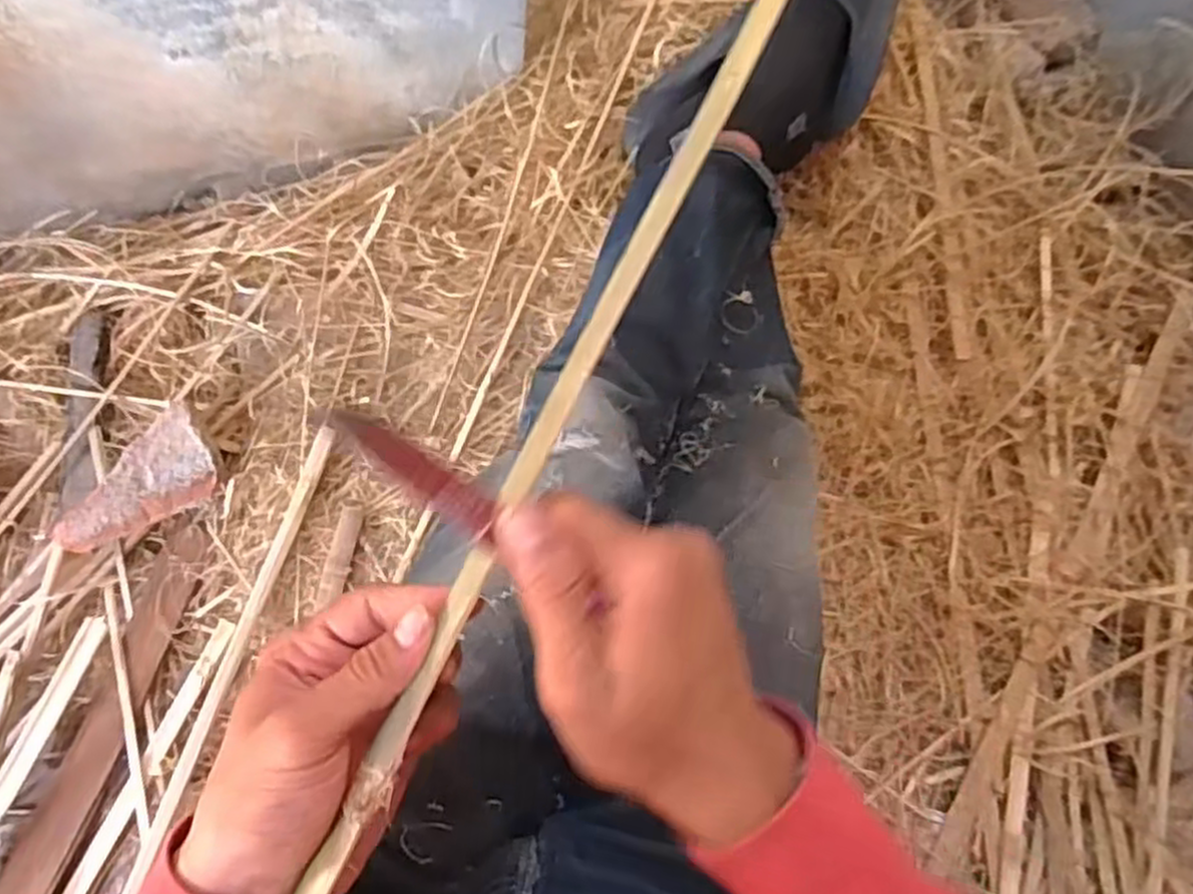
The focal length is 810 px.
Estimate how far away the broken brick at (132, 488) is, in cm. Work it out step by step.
Edge pixels: (53, 546), (188, 411)
Real span ≈ 19.9 cm
Apparent span = √((188 - 53)² + (546 - 411)²) = 191 px
Distance from the camera = focal length · real span / apparent span = 810 · 19.9 / 191 = 84.4 cm
